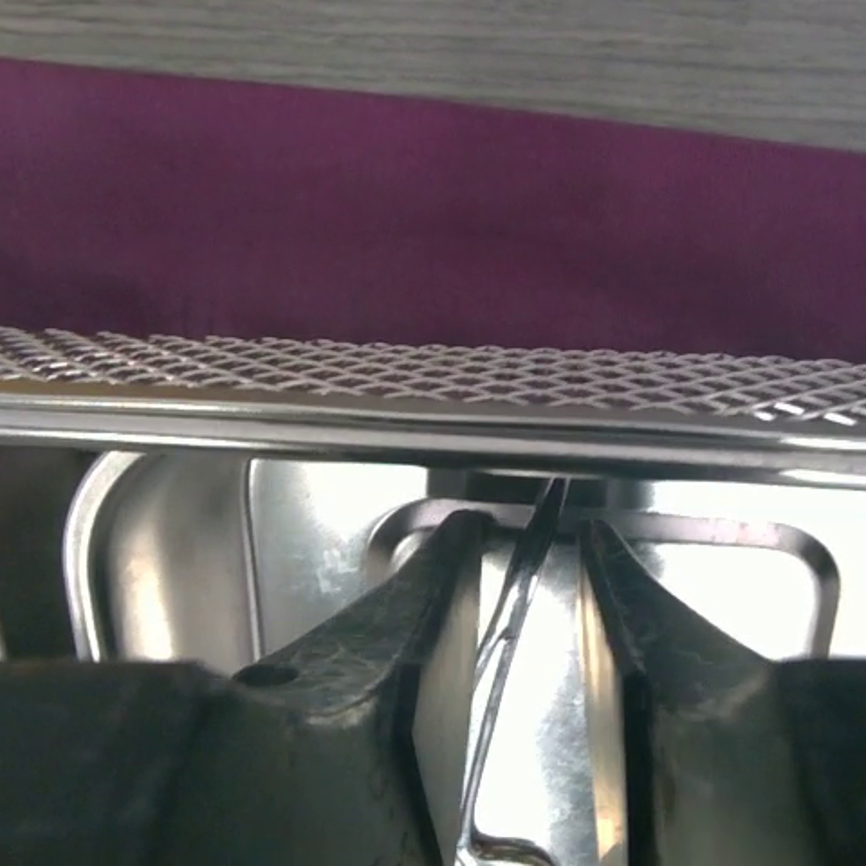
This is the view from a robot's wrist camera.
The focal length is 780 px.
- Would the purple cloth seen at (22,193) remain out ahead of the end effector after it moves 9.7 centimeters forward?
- No
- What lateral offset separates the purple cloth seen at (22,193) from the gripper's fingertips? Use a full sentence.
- Lining my fingers up with the purple cloth seen at (22,193) takes a sideways move of 0.093 meters left.
